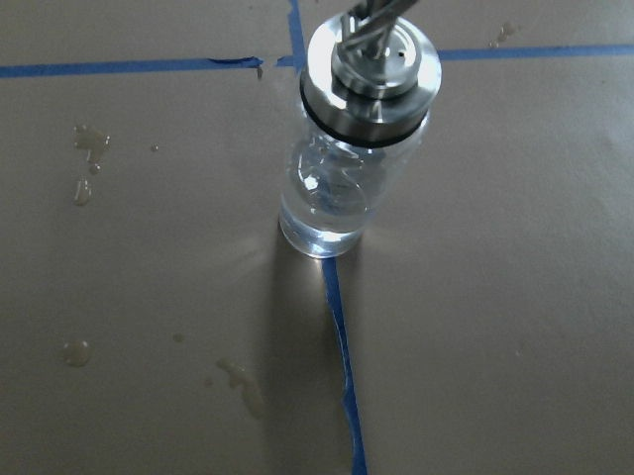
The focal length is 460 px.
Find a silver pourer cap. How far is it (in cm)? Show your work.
Position in the image: (370, 74)
Edge pixels: (304, 103), (434, 50)
Apparent span = √((434 - 304)² + (103 - 50)²) = 140 px
Actual span ≈ 5.3 cm
Distance = focal length · actual span / apparent span = 460 · 5.3 / 140 = 17.4 cm
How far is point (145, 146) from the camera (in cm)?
32.4
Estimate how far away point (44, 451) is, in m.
0.26
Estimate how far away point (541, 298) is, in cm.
33.0
